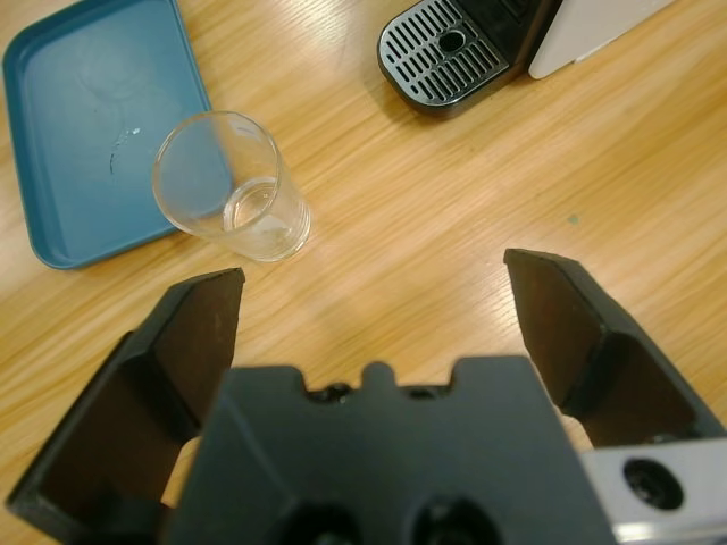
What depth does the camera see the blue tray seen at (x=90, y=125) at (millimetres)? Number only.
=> 280
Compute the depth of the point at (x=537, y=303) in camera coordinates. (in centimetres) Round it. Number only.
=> 10
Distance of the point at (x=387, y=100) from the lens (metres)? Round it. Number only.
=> 0.27
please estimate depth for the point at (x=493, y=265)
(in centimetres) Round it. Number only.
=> 25
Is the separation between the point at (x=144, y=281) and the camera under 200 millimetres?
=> no
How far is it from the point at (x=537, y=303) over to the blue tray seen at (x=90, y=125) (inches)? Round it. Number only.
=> 15
